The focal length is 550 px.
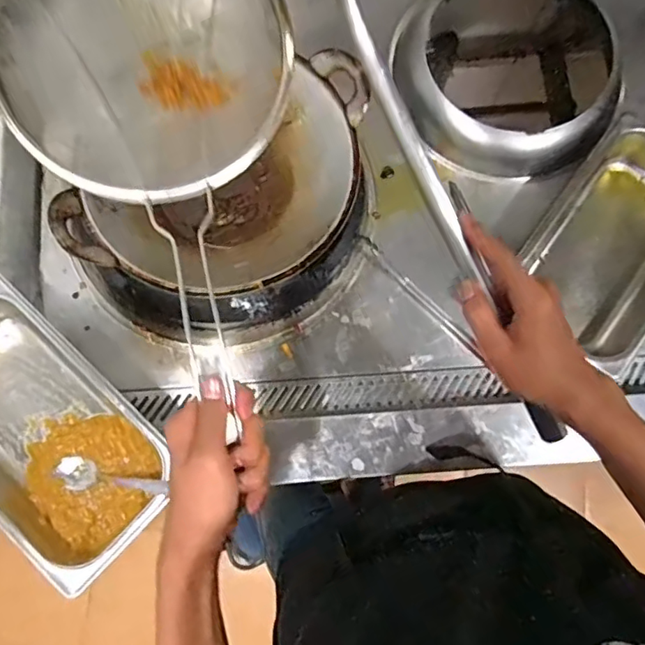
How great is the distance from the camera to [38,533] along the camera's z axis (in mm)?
603

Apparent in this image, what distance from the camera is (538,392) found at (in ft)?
1.438

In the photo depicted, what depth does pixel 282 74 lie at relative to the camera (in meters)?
0.467

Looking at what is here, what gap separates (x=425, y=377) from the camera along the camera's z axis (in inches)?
28.12

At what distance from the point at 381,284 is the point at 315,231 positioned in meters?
0.118

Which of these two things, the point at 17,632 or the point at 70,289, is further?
the point at 17,632

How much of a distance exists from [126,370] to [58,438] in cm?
12.2

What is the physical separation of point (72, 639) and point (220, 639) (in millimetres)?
1253

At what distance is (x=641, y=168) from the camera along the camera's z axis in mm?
765

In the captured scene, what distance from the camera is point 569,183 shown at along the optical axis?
73.2cm

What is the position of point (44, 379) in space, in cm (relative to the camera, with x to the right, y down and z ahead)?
(-33.5, 7.0, 65.8)

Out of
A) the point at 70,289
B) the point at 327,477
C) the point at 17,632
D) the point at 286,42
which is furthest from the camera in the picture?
the point at 17,632

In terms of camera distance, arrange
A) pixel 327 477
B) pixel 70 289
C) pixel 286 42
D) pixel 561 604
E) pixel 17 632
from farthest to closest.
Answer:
pixel 17 632 > pixel 70 289 > pixel 327 477 > pixel 286 42 > pixel 561 604

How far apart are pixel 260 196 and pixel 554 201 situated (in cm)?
38.5

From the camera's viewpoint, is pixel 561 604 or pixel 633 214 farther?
pixel 633 214

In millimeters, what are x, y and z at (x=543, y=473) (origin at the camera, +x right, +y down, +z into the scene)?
(253, 173, 640)

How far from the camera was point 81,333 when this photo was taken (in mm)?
716

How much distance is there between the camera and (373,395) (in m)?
0.711

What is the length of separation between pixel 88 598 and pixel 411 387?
1170mm

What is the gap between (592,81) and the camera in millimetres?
1038

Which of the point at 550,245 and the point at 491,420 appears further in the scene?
the point at 550,245

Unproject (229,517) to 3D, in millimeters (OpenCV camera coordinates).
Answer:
(-65, 136, 383)

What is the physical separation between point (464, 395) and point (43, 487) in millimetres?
514
